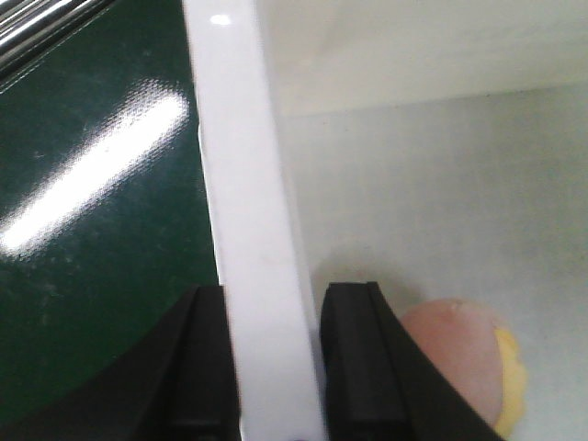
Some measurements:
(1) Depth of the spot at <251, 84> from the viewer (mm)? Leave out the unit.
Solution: 105
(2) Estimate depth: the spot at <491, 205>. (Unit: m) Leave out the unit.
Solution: 0.331
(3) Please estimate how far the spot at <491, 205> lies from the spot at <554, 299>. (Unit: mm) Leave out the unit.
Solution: 77
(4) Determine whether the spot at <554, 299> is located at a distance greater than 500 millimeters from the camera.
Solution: No
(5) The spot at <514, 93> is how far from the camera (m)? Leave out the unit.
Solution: 0.347
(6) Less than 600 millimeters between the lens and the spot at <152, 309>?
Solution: Yes
